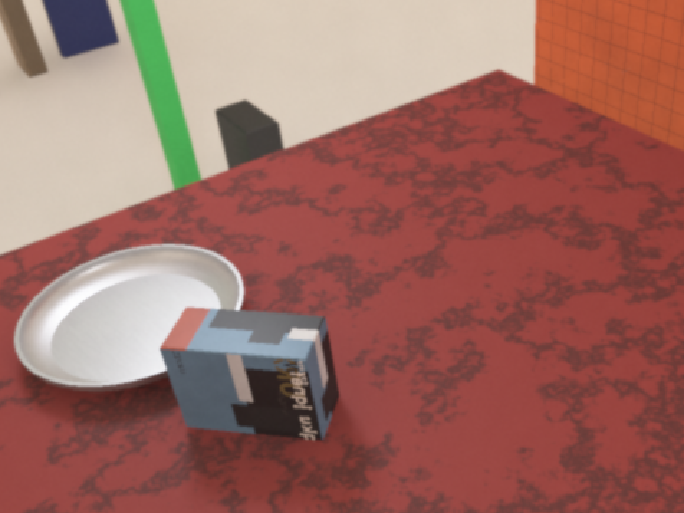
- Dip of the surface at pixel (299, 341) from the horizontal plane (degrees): 0 degrees
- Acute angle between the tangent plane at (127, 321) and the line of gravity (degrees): 90 degrees
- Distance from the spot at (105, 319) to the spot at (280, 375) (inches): 8 in
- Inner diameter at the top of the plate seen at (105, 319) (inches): 6 in
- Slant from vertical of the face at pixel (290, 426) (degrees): 0 degrees
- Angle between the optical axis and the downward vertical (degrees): 56 degrees
